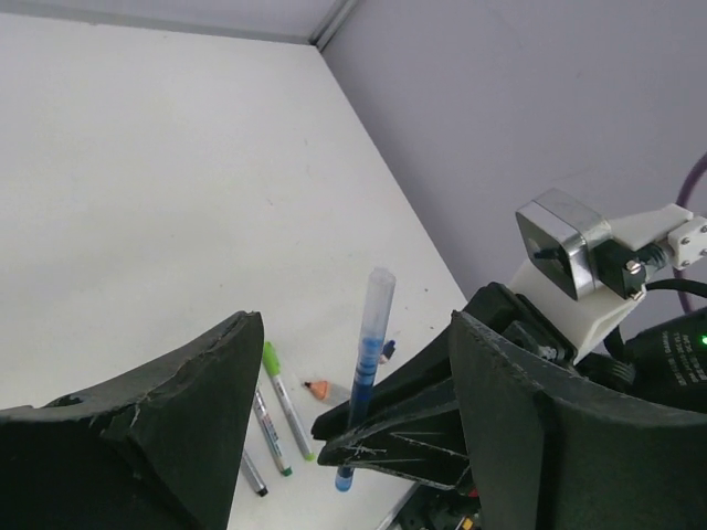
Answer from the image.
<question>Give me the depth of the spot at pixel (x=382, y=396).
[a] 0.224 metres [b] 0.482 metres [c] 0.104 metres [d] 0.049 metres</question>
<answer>a</answer>
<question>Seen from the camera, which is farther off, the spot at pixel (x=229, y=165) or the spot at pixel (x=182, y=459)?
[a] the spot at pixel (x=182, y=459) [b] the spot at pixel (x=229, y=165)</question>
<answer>b</answer>
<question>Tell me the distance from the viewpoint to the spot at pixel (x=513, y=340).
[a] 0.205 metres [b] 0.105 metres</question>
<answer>a</answer>
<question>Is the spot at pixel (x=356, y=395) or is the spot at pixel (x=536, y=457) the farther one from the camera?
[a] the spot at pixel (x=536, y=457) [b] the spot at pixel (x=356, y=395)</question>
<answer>b</answer>
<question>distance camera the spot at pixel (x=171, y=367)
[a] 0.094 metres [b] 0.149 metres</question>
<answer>a</answer>
